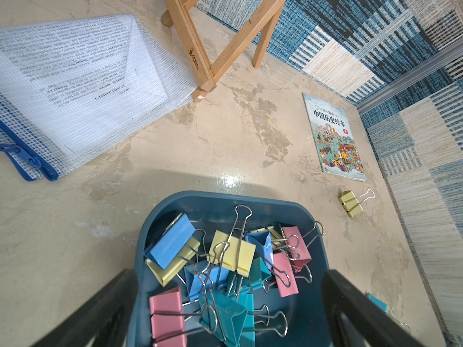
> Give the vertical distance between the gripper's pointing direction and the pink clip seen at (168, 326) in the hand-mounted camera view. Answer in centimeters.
Should be 12.0 centimetres down.
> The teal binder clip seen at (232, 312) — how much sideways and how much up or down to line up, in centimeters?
Move the gripper 0.0 centimetres to the right and 11.5 centimetres down.
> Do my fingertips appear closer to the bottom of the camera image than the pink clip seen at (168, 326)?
No.
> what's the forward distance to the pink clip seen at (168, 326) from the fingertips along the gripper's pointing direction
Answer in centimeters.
Approx. 3.8 centimetres.
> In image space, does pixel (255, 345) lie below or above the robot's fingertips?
Pixel (255, 345) appears below the robot's fingertips in the camera image.
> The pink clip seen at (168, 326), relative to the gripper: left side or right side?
Left!
